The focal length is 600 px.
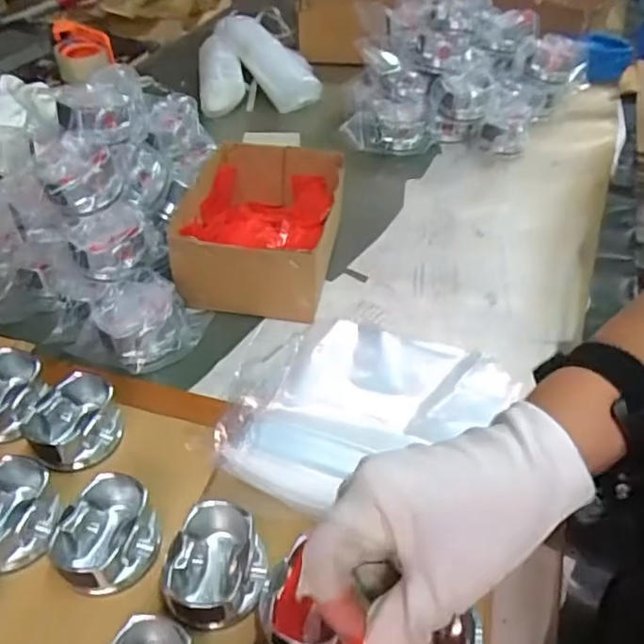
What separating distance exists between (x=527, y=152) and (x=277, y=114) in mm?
384

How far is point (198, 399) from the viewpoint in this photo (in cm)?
54.2

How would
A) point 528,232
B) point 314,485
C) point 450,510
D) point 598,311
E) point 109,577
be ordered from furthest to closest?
1. point 528,232
2. point 598,311
3. point 314,485
4. point 109,577
5. point 450,510

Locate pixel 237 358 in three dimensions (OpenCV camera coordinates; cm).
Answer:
(-8.0, 3.4, 57.3)

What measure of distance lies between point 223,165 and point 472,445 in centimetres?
53.6

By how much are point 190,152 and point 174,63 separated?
1.436 ft

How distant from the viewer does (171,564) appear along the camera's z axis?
1.274 ft

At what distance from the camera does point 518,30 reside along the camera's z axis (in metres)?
0.88

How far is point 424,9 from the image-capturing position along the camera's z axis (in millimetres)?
870

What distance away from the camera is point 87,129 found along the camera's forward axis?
0.61m

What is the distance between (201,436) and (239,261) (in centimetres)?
17.1

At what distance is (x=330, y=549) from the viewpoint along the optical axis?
9.97 inches

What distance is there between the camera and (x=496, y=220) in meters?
0.76

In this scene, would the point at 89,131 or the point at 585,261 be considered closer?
the point at 89,131

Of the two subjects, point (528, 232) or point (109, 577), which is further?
point (528, 232)

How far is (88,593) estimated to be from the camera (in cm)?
40.5

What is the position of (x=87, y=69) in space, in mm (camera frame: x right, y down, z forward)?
(-408, -439, 1046)

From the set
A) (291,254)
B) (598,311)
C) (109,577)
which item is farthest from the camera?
(598,311)

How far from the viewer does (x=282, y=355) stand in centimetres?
57.8

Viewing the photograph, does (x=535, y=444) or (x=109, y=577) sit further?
(x=109, y=577)

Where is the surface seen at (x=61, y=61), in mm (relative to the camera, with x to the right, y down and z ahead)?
(-445, -445, 1029)

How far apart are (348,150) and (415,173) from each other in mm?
102

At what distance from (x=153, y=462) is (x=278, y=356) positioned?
152 millimetres
